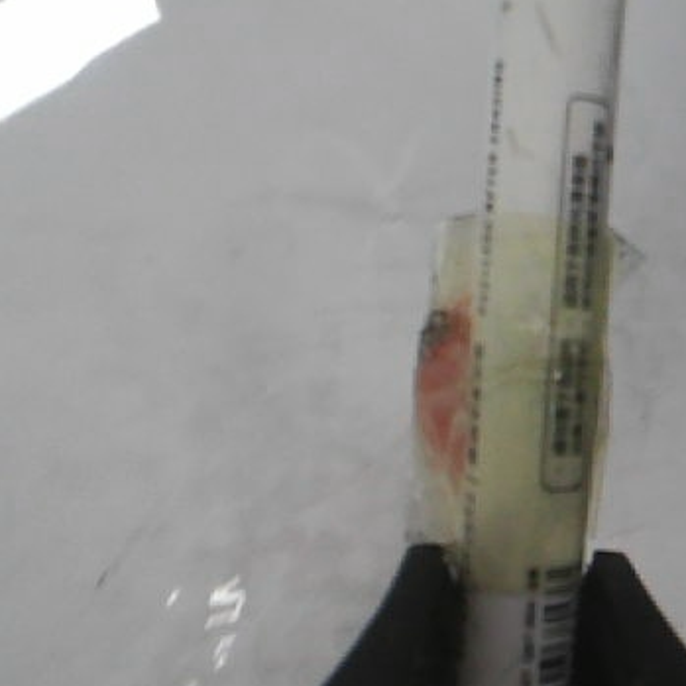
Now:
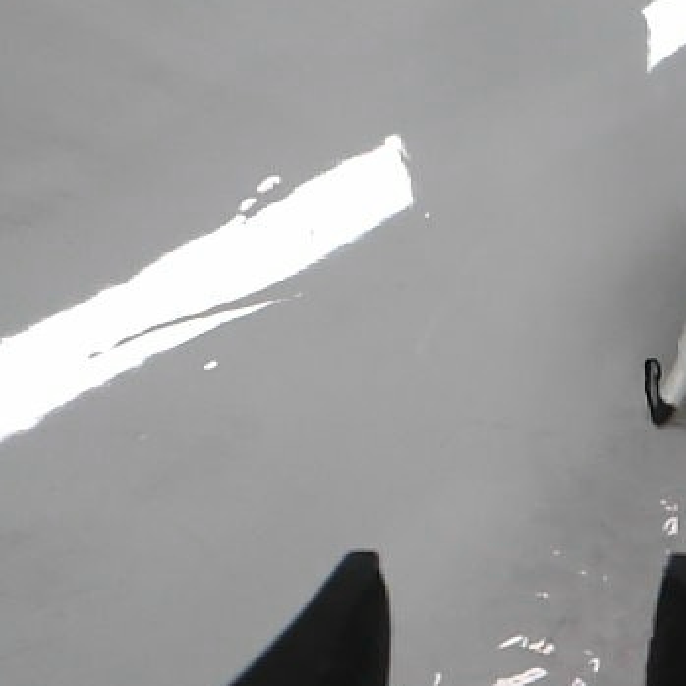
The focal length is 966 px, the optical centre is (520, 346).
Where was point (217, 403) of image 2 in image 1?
out of view
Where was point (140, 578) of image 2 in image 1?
out of view
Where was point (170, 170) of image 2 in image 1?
out of view
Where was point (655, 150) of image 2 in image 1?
out of view
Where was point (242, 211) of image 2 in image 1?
out of view
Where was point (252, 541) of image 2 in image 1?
out of view
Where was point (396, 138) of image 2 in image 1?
out of view
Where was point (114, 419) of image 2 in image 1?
out of view
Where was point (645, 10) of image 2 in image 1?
out of view
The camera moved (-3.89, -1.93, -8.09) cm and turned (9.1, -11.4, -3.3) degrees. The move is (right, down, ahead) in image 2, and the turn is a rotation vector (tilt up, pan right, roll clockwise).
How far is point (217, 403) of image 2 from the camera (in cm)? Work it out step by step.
Same point in image 1: out of view, so can't triangulate
Depth ≈ 21.6 cm
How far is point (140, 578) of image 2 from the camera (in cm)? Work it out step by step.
Same point in image 1: out of view, so can't triangulate
Depth ≈ 19.5 cm
